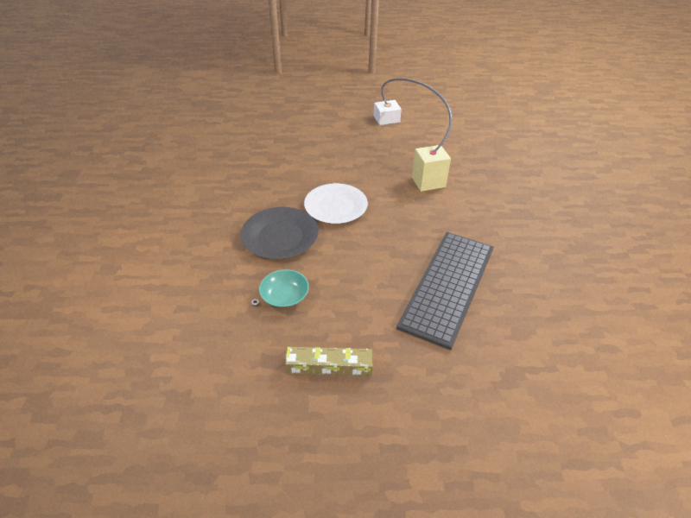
How much farther the plate at pixel column 279, row 232 is than the box at pixel column 329, row 361 from the camera: 33 centimeters.
How much farther the spot at column 148, row 122 is than the spot at column 370, row 306 from the camera: 58 centimeters.
How much farther the spot at column 626, row 162 is than the spot at column 595, row 292 from the camera: 40 centimeters.
In camera coordinates, the keyboard at pixel column 446, row 291 has a depth of 122 centimeters.
From the look of it, the spot at column 98, row 324 is 116 centimeters from the camera.
Seen from the camera, the spot at column 471, row 255 lies at a depth of 131 centimeters.
The estimated depth of the spot at column 397, row 325 from the camera is 115 centimeters.
